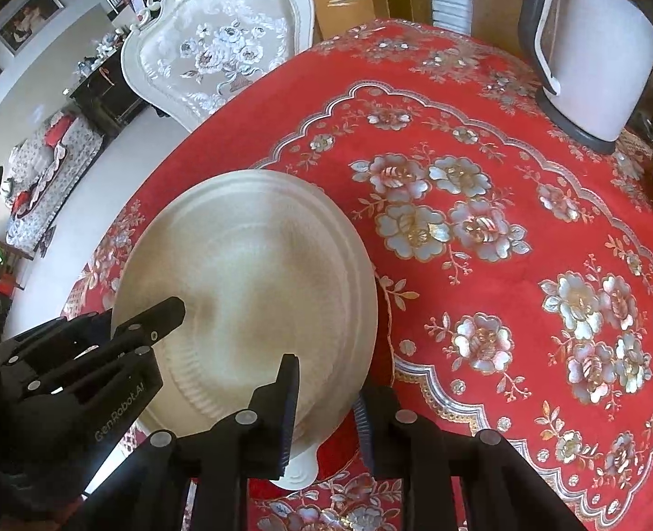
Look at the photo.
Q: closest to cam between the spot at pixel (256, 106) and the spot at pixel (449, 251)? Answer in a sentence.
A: From the camera's viewpoint, the closer of the spot at pixel (256, 106) and the spot at pixel (449, 251) is the spot at pixel (449, 251).
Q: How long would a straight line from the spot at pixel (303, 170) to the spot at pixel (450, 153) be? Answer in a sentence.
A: Going straight from the spot at pixel (303, 170) to the spot at pixel (450, 153) covers 15.1 centimetres.
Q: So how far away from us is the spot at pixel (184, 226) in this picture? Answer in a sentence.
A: The image puts the spot at pixel (184, 226) at a depth of 15.2 centimetres.
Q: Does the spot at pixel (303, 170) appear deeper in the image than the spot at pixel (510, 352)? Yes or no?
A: Yes
